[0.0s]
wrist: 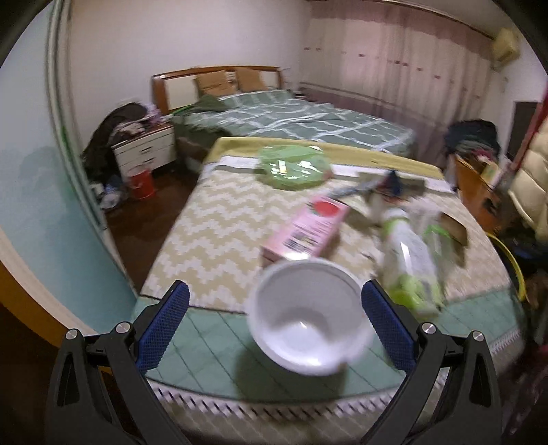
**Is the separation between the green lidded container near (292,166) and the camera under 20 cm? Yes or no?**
No.

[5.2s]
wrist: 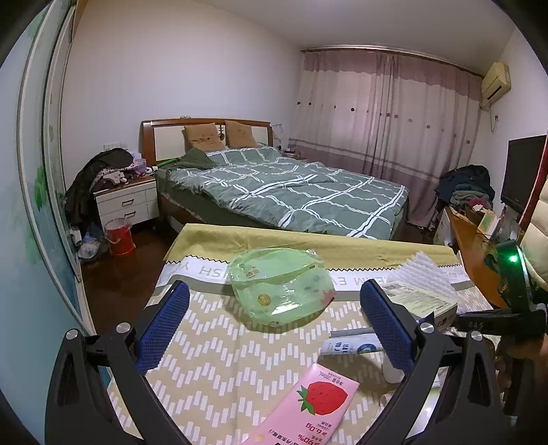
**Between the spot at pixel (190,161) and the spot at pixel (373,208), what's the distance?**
151.4 cm.

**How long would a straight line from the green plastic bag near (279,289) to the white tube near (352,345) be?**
11.4 cm.

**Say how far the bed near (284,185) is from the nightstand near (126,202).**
129.4 cm.

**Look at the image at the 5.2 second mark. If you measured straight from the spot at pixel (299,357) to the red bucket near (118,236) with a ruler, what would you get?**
162.9 cm.

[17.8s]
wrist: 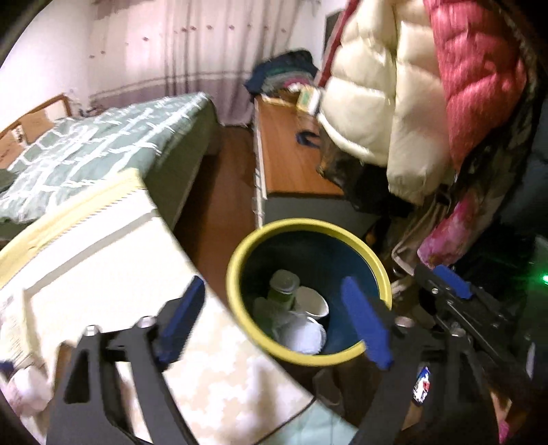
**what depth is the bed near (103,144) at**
84.3 cm.

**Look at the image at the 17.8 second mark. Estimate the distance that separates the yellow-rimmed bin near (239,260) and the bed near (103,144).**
119.5 cm.

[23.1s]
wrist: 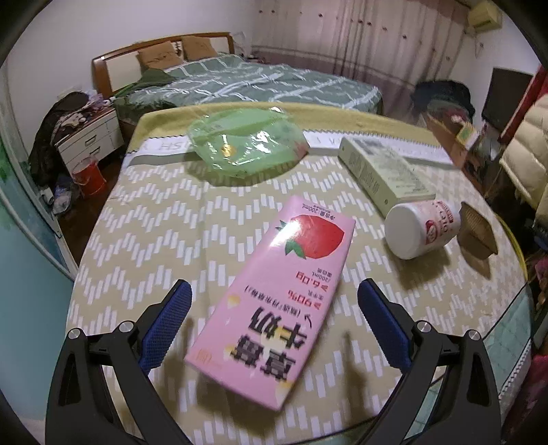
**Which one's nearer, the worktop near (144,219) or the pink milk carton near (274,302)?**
The pink milk carton.

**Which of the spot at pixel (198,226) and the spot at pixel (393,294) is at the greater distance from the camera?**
The spot at pixel (198,226).

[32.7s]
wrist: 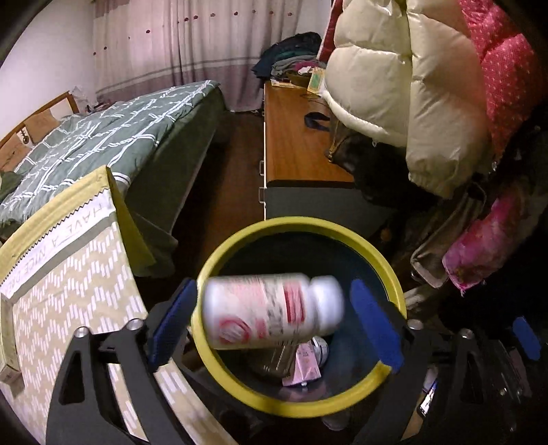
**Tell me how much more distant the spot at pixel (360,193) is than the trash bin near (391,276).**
34.2 cm.

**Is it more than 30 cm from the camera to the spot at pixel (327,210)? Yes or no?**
Yes.

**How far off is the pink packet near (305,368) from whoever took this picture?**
24.9 cm.

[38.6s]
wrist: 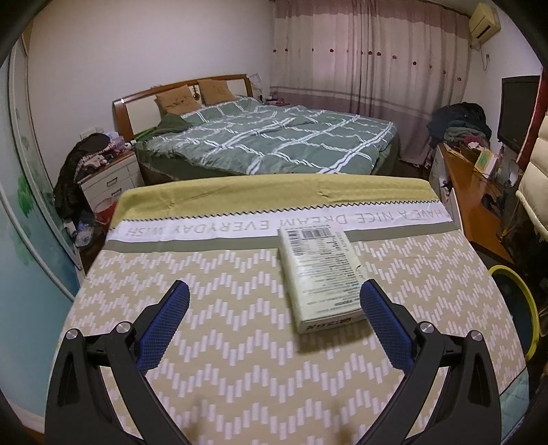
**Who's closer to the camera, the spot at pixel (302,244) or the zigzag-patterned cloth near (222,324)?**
The zigzag-patterned cloth near (222,324).

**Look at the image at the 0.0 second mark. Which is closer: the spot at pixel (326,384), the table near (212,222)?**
The spot at pixel (326,384).

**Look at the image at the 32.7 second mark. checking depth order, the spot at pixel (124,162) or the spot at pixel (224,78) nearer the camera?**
The spot at pixel (124,162).

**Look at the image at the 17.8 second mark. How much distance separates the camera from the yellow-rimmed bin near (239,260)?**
27.9 cm.

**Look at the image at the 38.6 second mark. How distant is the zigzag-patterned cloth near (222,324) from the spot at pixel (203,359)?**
3.9 cm.

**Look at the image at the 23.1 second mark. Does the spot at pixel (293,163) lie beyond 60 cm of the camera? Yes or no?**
No.

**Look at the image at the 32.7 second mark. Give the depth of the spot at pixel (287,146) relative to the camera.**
66.8 cm.

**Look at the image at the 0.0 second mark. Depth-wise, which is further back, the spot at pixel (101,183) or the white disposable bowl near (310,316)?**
The spot at pixel (101,183).

